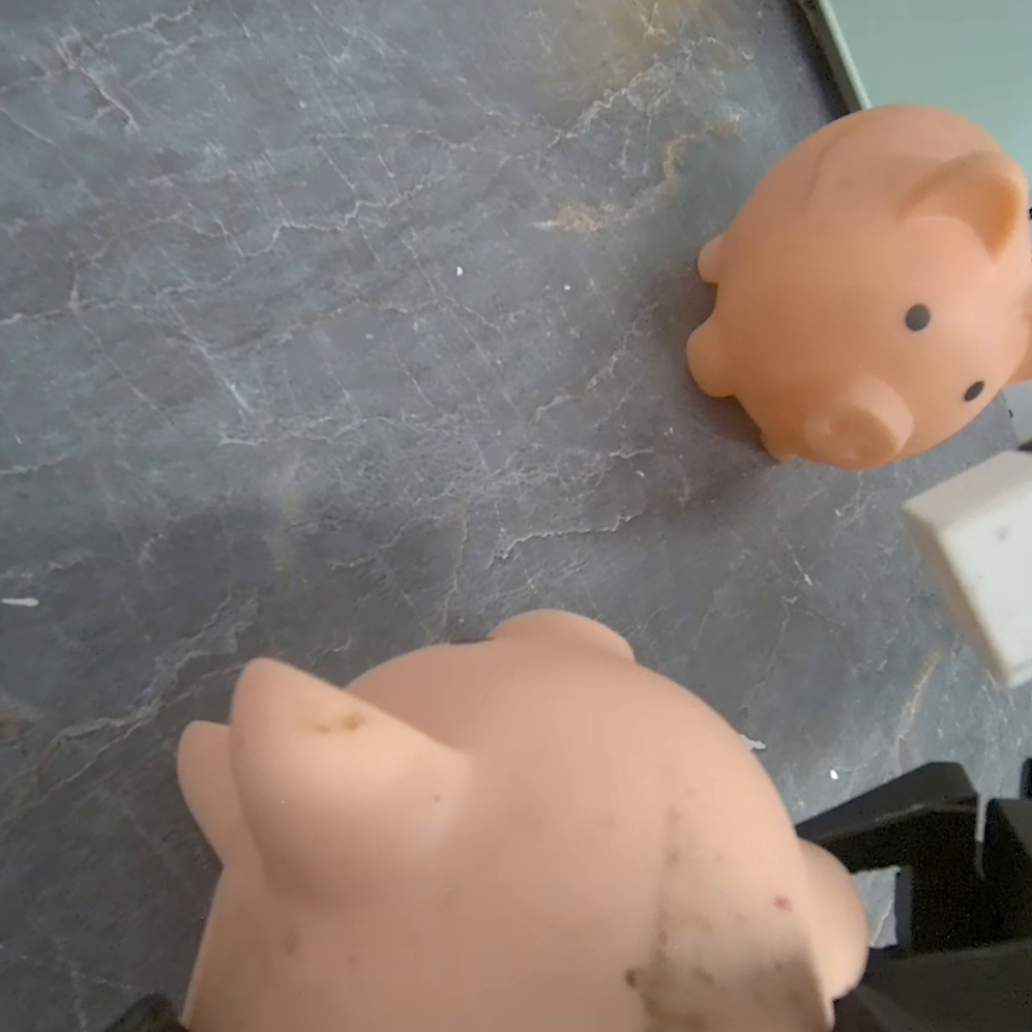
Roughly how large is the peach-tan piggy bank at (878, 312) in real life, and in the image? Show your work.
Actual size ≈ 10.7 cm
Endpoints: (790, 152), (947, 436)
Size in the image = √((947 − 790)² + (436 − 152)²) = 325 px
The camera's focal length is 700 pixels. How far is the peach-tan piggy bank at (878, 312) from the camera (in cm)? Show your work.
Depth = focal length × actual size / size in the image = 700 × 10.7 / 325 = 23.0 cm
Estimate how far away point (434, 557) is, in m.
0.191
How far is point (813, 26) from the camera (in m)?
0.408
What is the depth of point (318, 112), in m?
0.196
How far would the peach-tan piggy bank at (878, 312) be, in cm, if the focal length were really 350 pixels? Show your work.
Depth = focal length × actual size / size in the image = 350 × 10.7 / 325 = 11.5 cm
